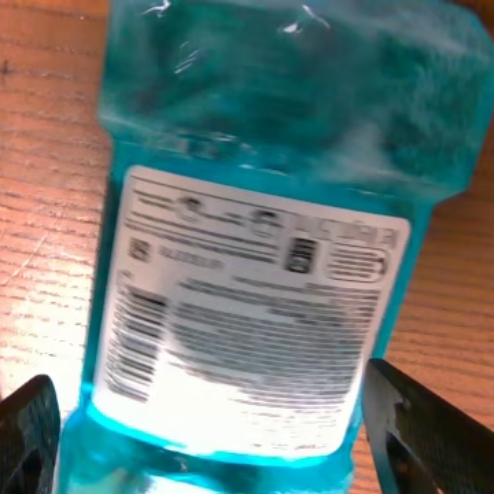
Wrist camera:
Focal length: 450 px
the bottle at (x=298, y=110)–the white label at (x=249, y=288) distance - 3.3 cm.
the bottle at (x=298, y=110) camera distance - 7.7 cm.
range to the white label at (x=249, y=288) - 8.4 cm.
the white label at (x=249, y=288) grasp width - 5.4 cm.
